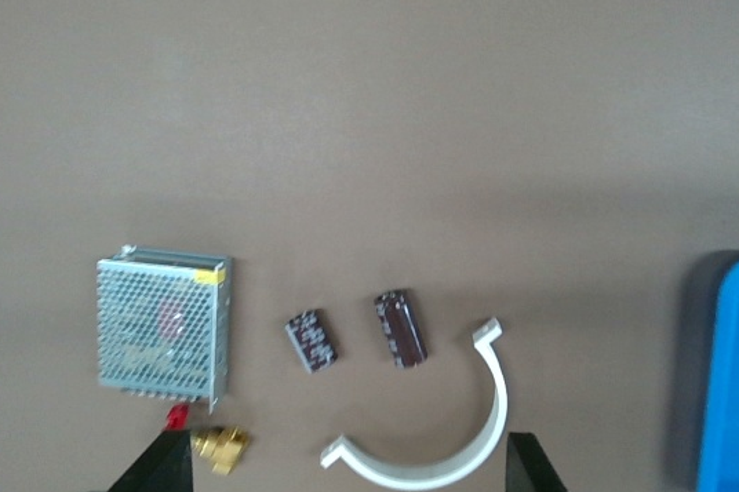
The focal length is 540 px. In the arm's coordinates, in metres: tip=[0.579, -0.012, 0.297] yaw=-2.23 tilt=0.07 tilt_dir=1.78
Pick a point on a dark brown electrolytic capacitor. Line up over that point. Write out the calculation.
Dark brown electrolytic capacitor: pixel (395, 312)
Spot straight below the gripper: (386, 281)
Offset right in the picture ≈ 0.008 m
Offset up in the picture ≈ -0.022 m
Picture right, in the arm's axes = (cos(yaw), sin(yaw)) = (cos(-2.23), sin(-2.23)) = (-0.612, -0.790)
Picture up, in the arm's axes = (-sin(yaw), cos(yaw)) = (0.790, -0.612)
Move = offset right * picture right + offset up * picture up = 0.008 * (-0.612, -0.790) + (-0.022) * (0.790, -0.612) = (-0.022, 0.007) m
New position = tip + move = (0.579, -0.012) + (-0.022, 0.007) = (0.557, -0.005) m
Distance to move = sqrt((-0.022)^2 + 0.007^2) = 0.023 m
Lined up to begin with (within 0.02 m)? 0.023 >= 0.02, so no
